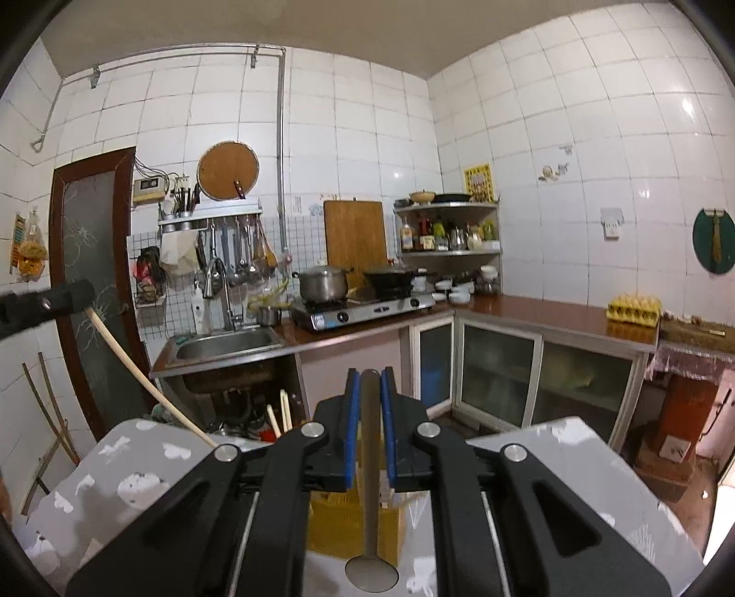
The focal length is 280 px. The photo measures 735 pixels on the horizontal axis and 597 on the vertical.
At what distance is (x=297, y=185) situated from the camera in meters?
1.58

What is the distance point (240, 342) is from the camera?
117.6 centimetres

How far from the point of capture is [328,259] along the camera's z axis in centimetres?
172.7

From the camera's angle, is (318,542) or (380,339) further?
(380,339)

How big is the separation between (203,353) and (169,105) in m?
1.50

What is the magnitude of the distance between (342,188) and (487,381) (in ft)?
4.85

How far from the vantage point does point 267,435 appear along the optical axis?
4.070 ft

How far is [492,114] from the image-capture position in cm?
158.8

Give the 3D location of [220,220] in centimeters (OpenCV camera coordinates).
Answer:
(-79.6, -43.5, 132.9)

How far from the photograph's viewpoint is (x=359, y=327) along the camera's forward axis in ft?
4.24

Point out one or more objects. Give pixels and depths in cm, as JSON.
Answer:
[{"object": "metal spoon", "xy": [370, 505], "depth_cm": 11.4}, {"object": "yellow utensil basket", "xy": [354, 528], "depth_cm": 22.2}]

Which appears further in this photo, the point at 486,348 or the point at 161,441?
the point at 486,348

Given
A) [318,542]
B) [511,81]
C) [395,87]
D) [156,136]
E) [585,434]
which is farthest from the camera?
[395,87]

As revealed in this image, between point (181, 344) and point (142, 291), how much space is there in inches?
13.12

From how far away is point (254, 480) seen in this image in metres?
0.06

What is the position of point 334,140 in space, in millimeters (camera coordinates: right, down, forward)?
(-229, -1075, 1666)

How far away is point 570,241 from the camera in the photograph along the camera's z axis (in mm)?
1352

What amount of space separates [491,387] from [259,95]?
7.416 feet
